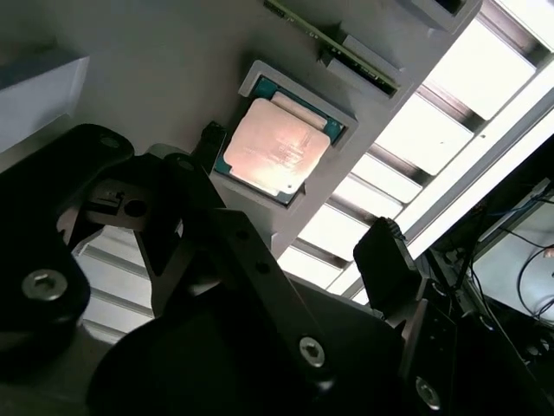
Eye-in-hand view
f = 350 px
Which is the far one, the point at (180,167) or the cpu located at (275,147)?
the cpu located at (275,147)
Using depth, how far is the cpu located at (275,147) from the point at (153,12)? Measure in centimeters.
8.0 centimeters
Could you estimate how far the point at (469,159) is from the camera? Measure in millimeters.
195 millimeters
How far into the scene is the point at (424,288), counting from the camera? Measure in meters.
0.114 meters
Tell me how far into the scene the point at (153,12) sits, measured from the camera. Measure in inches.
5.9 inches
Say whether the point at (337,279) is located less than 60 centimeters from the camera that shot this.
yes
